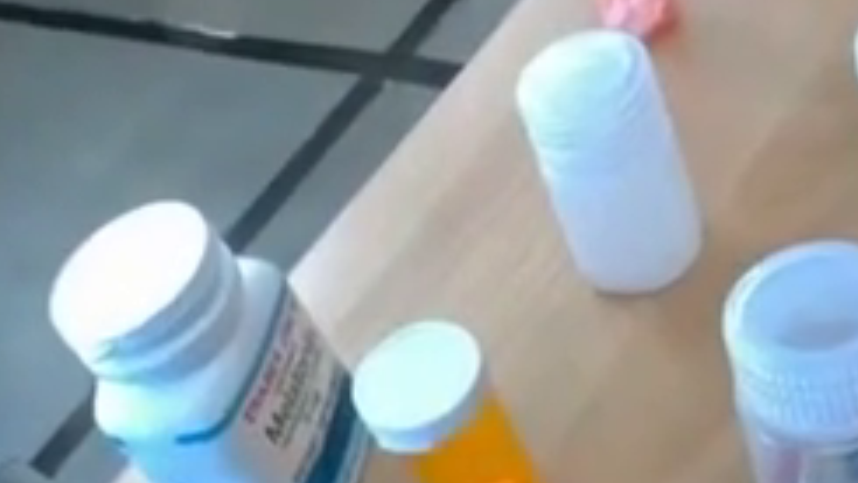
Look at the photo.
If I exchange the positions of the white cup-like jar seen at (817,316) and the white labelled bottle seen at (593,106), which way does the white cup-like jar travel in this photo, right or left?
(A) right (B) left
(B) left
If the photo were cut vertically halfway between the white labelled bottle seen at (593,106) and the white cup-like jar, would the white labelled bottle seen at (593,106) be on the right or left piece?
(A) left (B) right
(A) left
